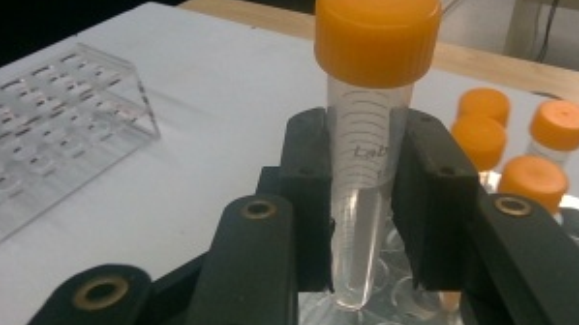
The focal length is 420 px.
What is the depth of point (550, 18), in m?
1.381
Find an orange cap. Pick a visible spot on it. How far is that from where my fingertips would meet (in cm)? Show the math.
Where the fingertips would meet: at (364, 173), depth ≈ 11.2 cm
Orange cap: at (560, 124), depth ≈ 16.2 cm
Forward = object depth - fingertip depth = 16.2 - 11.2 = 5.0 cm
Right of the fingertips ≈ 8.0 cm
Down from the fingertips ≈ -1.6 cm
Distance = √(forward² + right² + down²) = √(5.0² + 8.0² + (-1.6)²) = 9.6 cm
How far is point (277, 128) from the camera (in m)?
0.376
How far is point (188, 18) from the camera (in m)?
0.571
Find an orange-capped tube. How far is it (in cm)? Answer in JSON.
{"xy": [531, 178], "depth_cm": 13.7}
